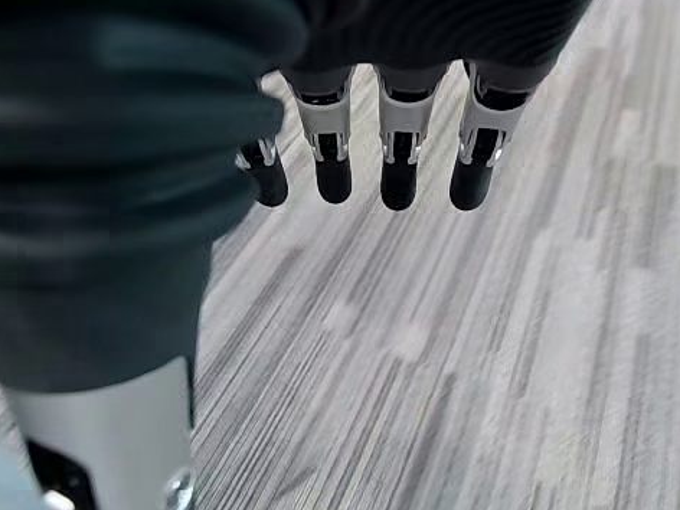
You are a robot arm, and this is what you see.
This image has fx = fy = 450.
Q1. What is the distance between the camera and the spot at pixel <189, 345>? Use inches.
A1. 3 inches

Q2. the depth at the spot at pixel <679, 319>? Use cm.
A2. 50 centimeters

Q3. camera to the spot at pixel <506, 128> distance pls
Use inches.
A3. 5 inches

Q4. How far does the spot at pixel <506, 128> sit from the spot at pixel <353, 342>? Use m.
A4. 0.46 meters

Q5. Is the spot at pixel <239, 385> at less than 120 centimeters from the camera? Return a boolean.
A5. true

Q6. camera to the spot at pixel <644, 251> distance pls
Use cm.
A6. 57 centimeters

